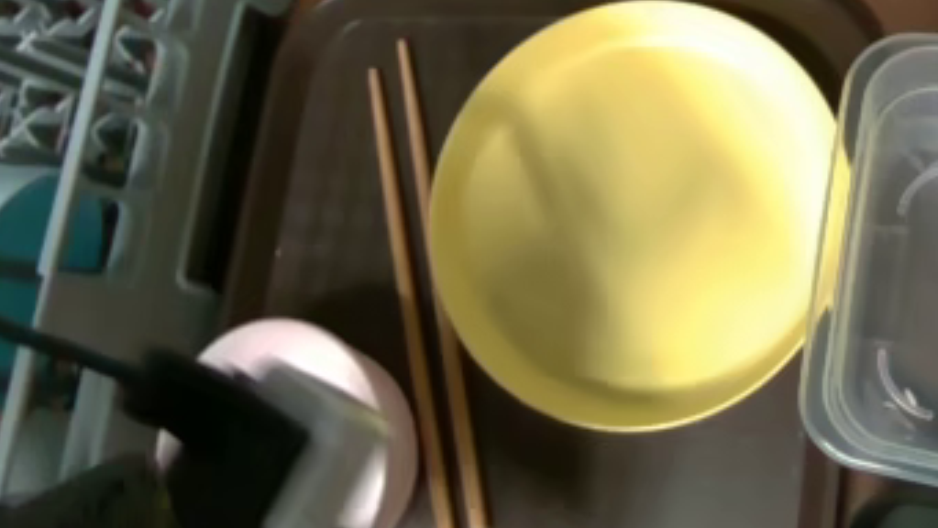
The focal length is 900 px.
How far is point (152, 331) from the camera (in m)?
0.427
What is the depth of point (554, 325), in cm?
39.8
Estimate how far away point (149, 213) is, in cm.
42.0
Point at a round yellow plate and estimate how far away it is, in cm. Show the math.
Pixel: (628, 188)
Edge pixels: (590, 427), (661, 1)
Span in pixels = sqrt((661 - 590)^2 + (427 - 1)^2) = 432 px
True span: about 18.9 cm
Distance = focal length * true span / span in pixels = 900 * 18.9 / 432 = 39.4 cm
